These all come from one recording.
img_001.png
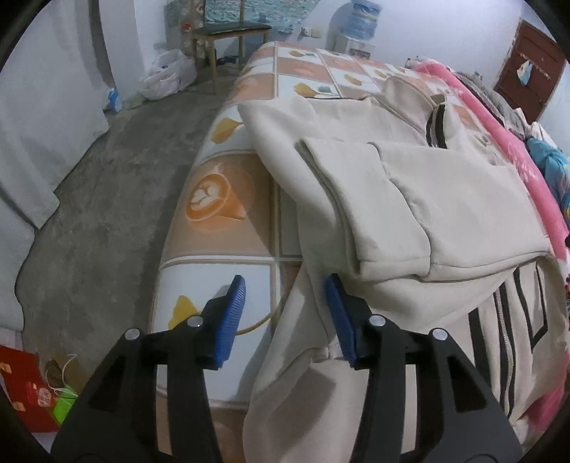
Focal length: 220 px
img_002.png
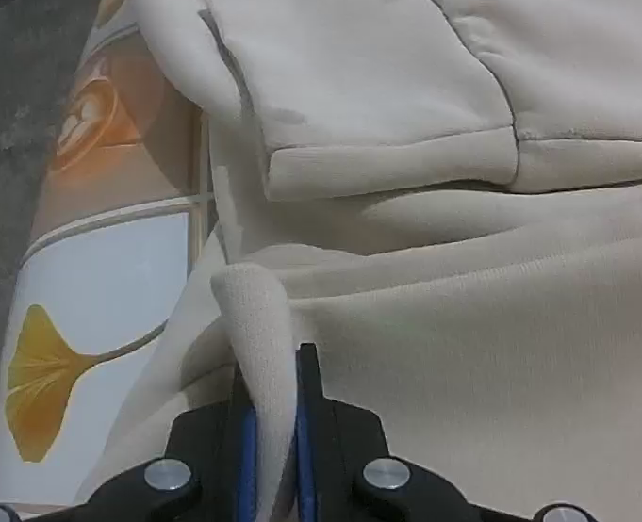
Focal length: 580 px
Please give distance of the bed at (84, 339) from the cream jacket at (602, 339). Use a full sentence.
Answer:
In the real scene, the bed at (84, 339) and the cream jacket at (602, 339) are separated by 14.0 centimetres, point to point.
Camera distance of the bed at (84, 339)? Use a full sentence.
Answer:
As far as I can tell, the bed at (84, 339) is 16.3 centimetres from the camera.
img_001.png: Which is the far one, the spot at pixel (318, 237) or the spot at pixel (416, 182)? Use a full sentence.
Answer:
Given the spot at pixel (318, 237) and the spot at pixel (416, 182), the farther one from the lens is the spot at pixel (416, 182).
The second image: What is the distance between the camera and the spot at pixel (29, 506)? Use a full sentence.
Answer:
The distance between the lens and the spot at pixel (29, 506) is 14.1 centimetres.
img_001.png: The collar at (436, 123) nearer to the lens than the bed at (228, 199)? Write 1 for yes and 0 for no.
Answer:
0
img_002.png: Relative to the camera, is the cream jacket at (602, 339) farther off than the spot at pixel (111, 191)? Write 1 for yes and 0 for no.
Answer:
0
